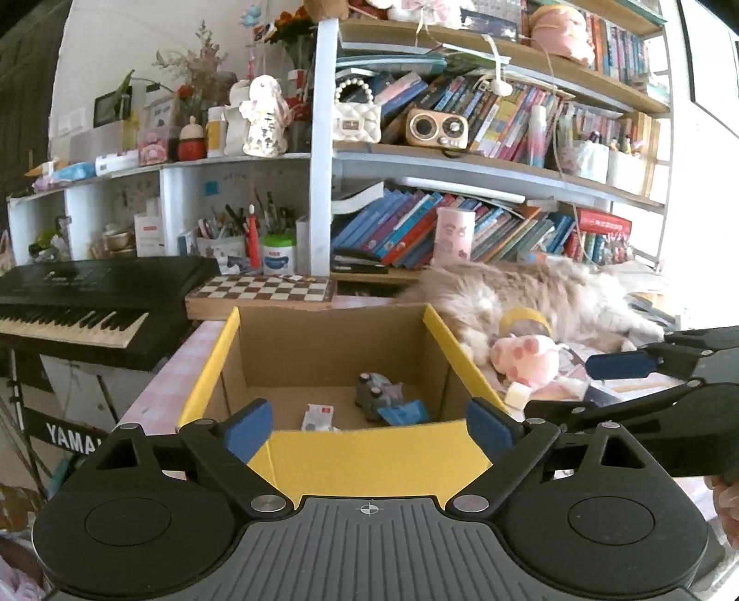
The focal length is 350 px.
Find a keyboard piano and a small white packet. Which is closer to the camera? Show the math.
Keyboard piano: at (116, 311), depth ≈ 56.3 cm
Small white packet: at (319, 416), depth ≈ 37.0 cm
Comparison: 37.0 < 56.3
Closer to the camera: small white packet
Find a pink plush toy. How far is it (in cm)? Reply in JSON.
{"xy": [527, 359], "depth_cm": 43.8}
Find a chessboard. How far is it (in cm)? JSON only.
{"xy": [211, 301], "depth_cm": 58.9}
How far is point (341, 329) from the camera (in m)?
0.41
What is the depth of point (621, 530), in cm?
4.2
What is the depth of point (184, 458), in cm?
7.9
